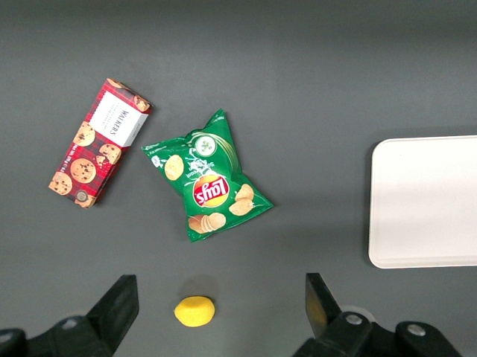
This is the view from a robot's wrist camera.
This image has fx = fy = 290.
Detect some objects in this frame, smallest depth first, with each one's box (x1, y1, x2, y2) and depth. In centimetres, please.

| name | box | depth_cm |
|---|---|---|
| red cookie box | [48, 78, 153, 208] | 47.9 |
| green chip bag | [142, 109, 273, 242] | 49.2 |
| white tray | [369, 136, 477, 268] | 55.2 |
| yellow lemon | [174, 296, 215, 327] | 55.6 |

